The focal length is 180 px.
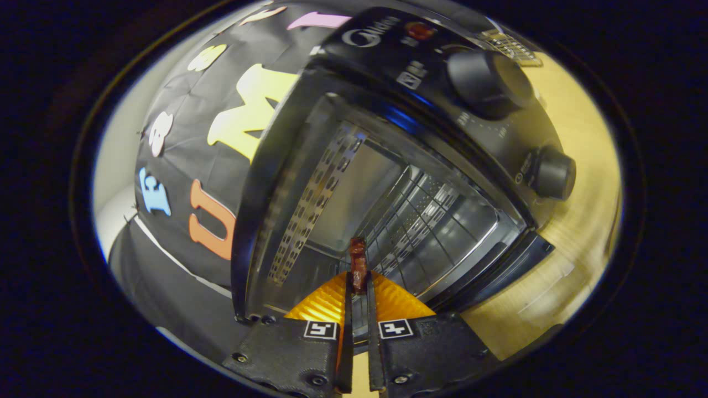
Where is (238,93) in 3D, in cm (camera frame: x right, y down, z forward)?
(-37.8, -40.0, 37.3)

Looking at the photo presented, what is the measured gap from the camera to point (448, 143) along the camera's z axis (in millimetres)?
66

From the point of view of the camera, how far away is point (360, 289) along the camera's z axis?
0.11 meters

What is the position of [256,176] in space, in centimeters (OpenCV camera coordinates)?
(-4.8, -1.4, 7.7)

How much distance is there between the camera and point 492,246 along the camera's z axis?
104 millimetres

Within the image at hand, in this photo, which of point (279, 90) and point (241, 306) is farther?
point (279, 90)

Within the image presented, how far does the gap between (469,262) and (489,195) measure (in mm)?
73

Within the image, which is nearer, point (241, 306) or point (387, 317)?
point (387, 317)

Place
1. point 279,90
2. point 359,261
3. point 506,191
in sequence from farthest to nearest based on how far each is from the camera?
point 279,90
point 359,261
point 506,191

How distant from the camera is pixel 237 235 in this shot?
9.3cm

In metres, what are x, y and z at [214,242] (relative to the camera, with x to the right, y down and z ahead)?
(-0.586, 0.194, 0.549)

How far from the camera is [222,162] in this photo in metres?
0.45

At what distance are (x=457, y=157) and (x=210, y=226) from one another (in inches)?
31.03

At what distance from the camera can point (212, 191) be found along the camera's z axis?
48.2 cm

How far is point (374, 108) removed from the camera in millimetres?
62

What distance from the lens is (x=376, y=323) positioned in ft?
0.22

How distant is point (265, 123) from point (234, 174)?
0.21 metres

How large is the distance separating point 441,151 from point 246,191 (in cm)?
9.8

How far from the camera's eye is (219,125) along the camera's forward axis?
40.6 centimetres

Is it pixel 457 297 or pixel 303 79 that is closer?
pixel 303 79

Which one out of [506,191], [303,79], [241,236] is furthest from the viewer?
[241,236]

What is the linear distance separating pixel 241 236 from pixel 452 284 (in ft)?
0.55
